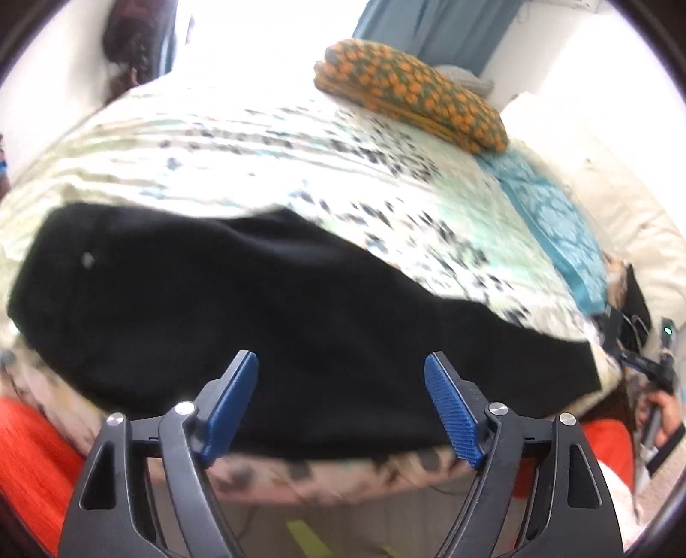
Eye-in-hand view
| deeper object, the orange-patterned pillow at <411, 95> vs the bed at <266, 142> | orange-patterned pillow |
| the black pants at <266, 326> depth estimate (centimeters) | 22 |
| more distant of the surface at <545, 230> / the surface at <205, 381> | surface at <545, 230> |
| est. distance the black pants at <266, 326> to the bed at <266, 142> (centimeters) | 40 |
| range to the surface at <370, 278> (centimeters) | 29 |
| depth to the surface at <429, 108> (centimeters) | 88 |
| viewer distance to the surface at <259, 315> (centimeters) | 22 |
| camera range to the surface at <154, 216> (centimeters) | 21 |
